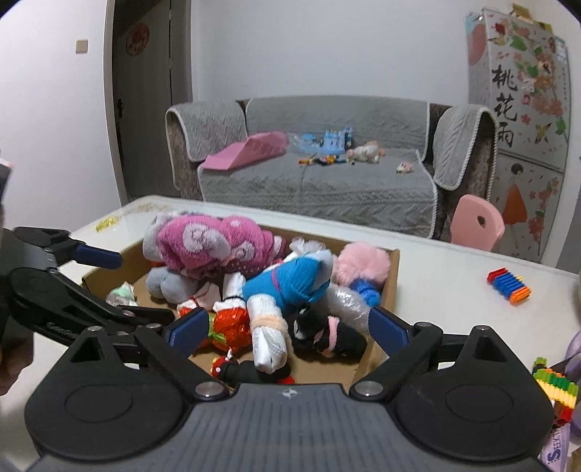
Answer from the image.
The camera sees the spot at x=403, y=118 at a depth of 1.28 m.
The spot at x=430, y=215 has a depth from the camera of 0.95 m.
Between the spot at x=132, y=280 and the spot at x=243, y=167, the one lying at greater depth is the spot at x=243, y=167.
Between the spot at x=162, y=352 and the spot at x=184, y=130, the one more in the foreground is the spot at x=162, y=352.
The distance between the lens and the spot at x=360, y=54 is 1.29 m.
